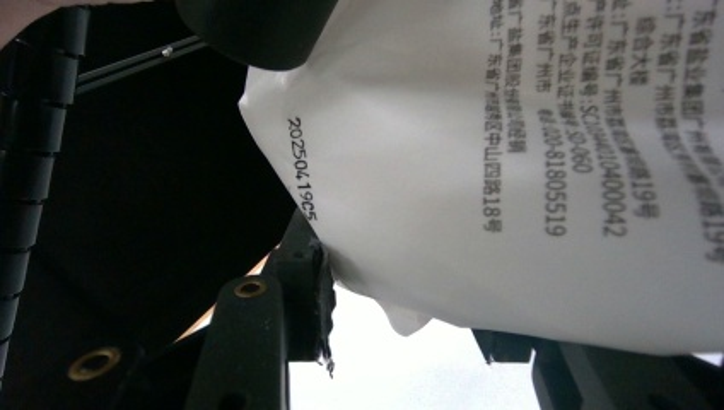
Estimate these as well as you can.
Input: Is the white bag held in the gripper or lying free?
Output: The white bag is held in the gripper.
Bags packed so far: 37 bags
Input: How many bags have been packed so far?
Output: 37 bags have been packed so far.
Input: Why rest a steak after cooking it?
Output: Resting lets the juices settle so that less runs out when the steak is cut.
Input: What's farther from the viewpoint: the spot at (x=448, y=120) or the spot at (x=216, y=187)? Return JSON.
Output: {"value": "spot at (x=216, y=187)"}
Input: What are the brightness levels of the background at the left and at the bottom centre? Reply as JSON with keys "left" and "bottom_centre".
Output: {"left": "dark", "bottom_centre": "bright"}
Input: Is the pouch at (x=531, y=163) farther from the camera than the spot at (x=164, y=183), or is it the other way around? Return JSON.
Output: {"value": "spot at (x=164, y=183)"}
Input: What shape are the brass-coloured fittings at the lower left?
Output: They are round rings with a hole in the middle.
